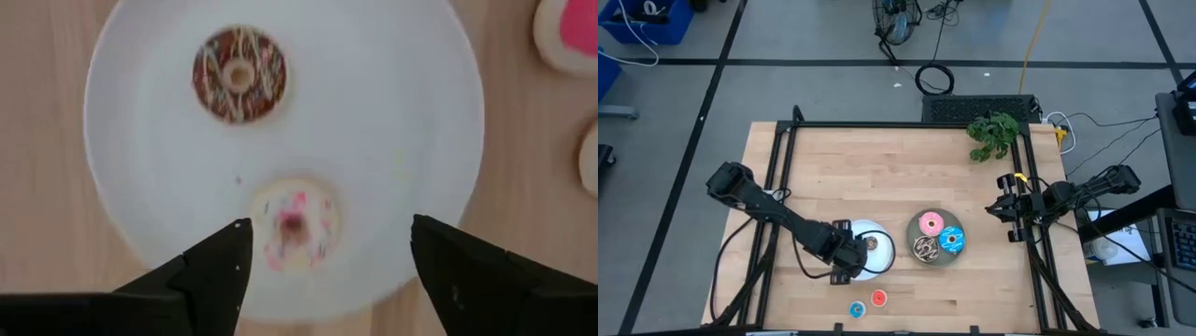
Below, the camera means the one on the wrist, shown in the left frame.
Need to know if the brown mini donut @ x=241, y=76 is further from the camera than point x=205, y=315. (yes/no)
Yes.

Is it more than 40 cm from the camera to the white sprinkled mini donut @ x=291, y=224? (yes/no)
No.

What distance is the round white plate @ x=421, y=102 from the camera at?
About 15.7 cm.

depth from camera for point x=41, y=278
About 19.4 cm.

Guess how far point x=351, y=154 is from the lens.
About 15.8 cm.

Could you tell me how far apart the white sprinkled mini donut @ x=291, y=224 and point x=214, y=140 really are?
About 6.1 cm.

